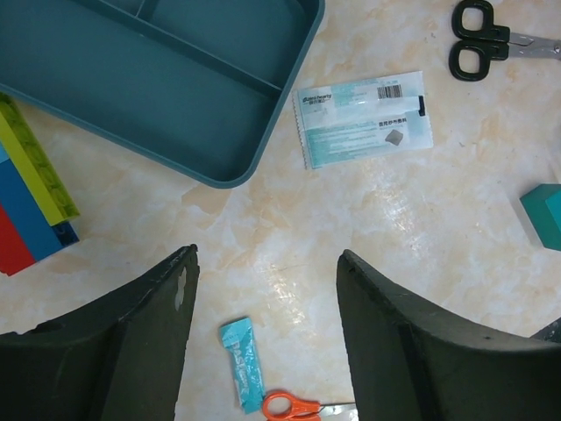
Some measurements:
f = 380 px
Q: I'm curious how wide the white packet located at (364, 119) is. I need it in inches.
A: It's about 2.3 inches across.
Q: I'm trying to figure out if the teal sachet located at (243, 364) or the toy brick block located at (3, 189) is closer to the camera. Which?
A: The toy brick block is nearer the lens.
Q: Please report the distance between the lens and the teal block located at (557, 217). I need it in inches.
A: About 11.4 inches from the camera.
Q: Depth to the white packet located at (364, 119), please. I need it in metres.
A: It's roughly 0.288 metres from the lens.
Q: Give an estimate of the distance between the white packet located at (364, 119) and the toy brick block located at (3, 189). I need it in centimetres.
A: Straight line: 25.0 centimetres.
